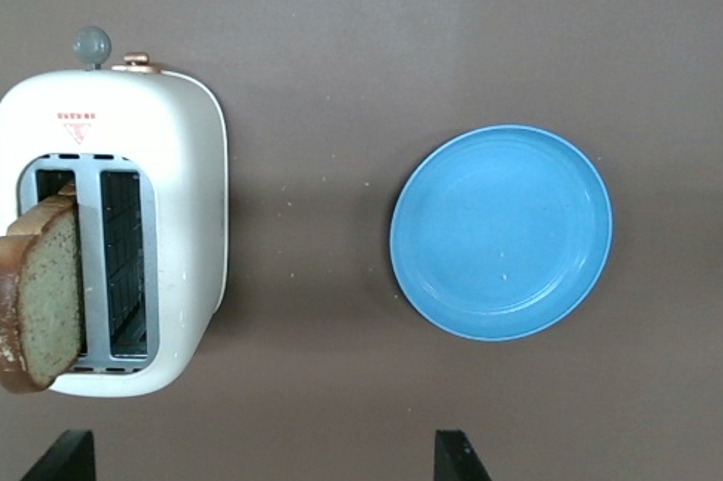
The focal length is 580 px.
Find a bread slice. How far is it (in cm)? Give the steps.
Location: (33, 313)
Endpoints: (27, 212), (37, 390)
Apparent span = sqrt((37 - 27)**2 + (390 - 212)**2) = 178 px
Physical span ~ 10.4 cm
Depth = focal length * physical span / apparent span = 580 * 10.4 / 178 = 33.9 cm
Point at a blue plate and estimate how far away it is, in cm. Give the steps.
Location: (501, 224)
Endpoints: (391, 233), (610, 233)
Apparent span = 610 - 391 = 219 px
Physical span ~ 19.7 cm
Depth = focal length * physical span / apparent span = 580 * 19.7 / 219 = 52.2 cm
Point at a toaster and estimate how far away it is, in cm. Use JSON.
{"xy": [131, 129], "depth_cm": 35.6}
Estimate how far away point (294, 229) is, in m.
0.535
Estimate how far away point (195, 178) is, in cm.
38.4
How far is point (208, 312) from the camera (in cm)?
46.5
